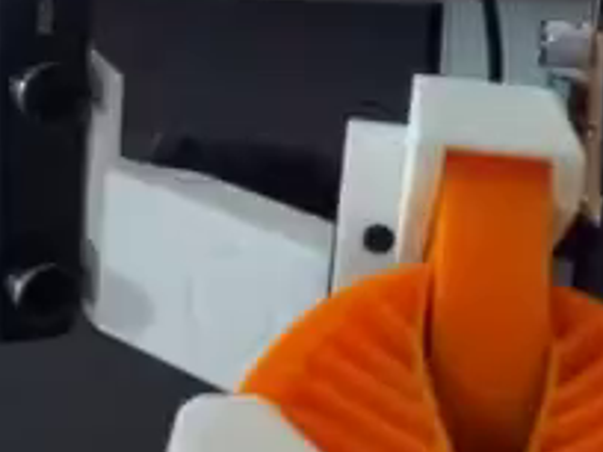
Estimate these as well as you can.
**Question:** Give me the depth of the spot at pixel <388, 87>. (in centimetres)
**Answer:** ~316.0 cm

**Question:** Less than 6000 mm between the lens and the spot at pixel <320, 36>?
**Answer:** Yes

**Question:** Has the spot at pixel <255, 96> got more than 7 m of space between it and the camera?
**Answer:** No

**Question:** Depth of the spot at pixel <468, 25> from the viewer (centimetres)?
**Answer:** ~330.4 cm

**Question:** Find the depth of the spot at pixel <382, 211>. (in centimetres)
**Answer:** ~27.2 cm

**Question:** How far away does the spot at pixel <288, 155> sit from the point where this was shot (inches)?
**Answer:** ~14.0 in

